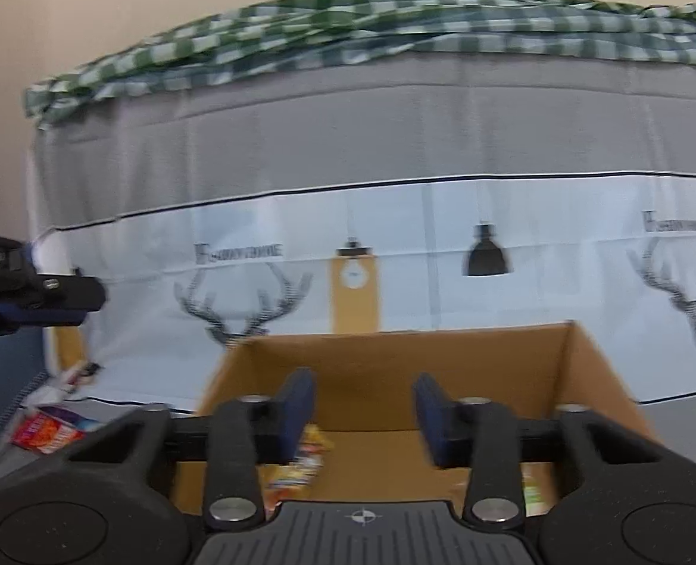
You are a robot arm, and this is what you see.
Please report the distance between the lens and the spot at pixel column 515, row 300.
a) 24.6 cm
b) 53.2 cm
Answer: b
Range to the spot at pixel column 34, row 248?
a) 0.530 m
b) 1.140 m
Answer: a
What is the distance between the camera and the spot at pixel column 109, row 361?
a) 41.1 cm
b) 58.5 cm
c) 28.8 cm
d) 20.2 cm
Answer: b
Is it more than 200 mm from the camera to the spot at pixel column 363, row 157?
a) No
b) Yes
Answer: b
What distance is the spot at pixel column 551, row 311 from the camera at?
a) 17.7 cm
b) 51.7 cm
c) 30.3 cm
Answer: b
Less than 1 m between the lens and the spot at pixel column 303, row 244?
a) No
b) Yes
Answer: b
